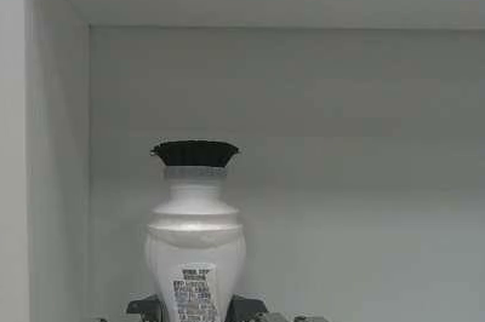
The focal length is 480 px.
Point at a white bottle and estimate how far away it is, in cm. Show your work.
Location: (194, 249)
Edges: (146, 245), (244, 245)
Size in the image = 244 - 146 = 98 px
True size ≈ 4.0 cm
Distance from the camera = focal length * true size / size in the image = 480 * 4.0 / 98 = 19.6 cm
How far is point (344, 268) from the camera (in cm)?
24.2
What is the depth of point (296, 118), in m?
0.234
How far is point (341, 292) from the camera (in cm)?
24.2
